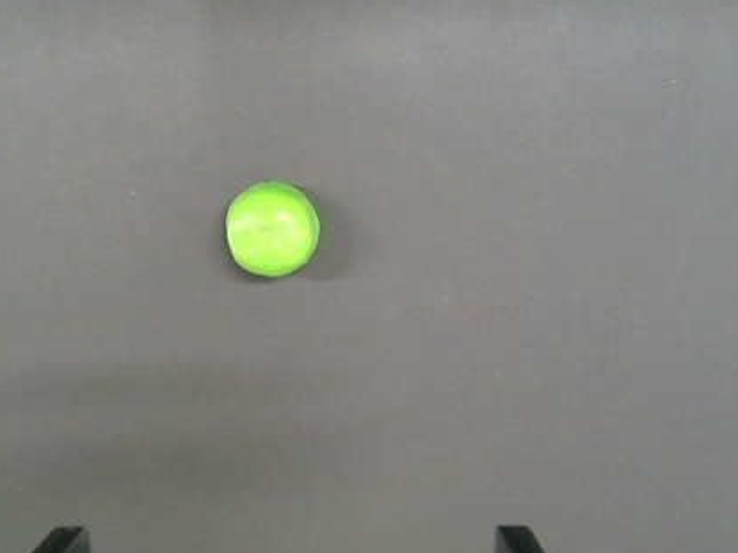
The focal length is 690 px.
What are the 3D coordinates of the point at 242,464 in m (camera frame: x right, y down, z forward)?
(-0.121, 0.181, 0.646)

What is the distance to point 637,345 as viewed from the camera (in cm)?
63.7

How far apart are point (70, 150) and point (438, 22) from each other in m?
0.33

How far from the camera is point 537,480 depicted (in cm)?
65.7

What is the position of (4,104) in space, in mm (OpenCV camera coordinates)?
(-316, -150, 580)

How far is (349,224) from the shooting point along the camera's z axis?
60.8 cm

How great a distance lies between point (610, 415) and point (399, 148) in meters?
0.31

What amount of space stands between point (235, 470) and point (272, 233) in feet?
0.82

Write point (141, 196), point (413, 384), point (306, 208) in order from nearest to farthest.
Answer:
point (306, 208), point (141, 196), point (413, 384)

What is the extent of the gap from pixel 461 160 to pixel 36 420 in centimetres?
46.3

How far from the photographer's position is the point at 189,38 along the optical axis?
1.892 feet

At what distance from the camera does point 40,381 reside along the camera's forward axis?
625 mm

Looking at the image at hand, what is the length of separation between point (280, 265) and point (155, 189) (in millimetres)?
144

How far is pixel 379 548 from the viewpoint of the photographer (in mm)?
666

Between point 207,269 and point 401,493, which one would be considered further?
point 401,493

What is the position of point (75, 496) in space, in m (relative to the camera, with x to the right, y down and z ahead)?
(-0.288, 0.216, 0.647)

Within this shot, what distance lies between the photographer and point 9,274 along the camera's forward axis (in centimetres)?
60.6

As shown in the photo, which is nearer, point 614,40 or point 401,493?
point 614,40

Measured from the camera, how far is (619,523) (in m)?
0.67

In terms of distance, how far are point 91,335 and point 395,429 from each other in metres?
0.30

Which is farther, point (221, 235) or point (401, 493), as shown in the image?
point (401, 493)

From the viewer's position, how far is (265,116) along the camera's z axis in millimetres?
589

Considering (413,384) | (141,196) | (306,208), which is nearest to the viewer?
(306,208)
